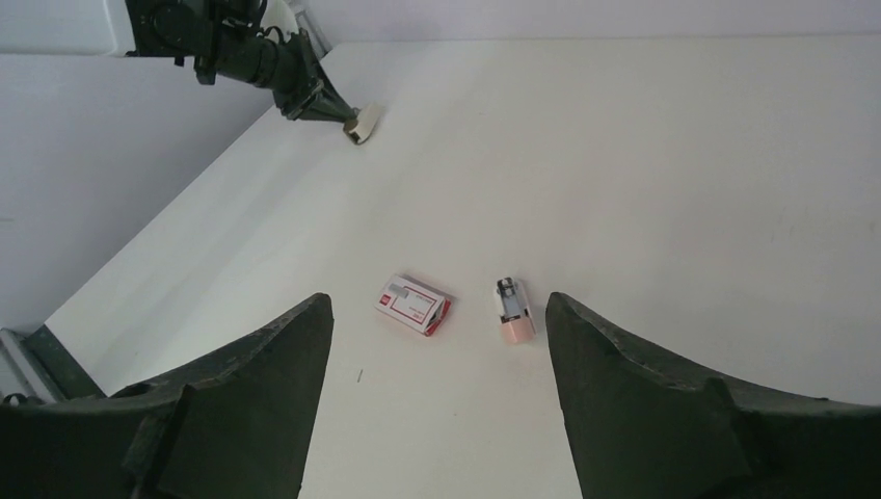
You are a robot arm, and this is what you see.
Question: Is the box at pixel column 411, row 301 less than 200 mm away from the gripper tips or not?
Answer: no

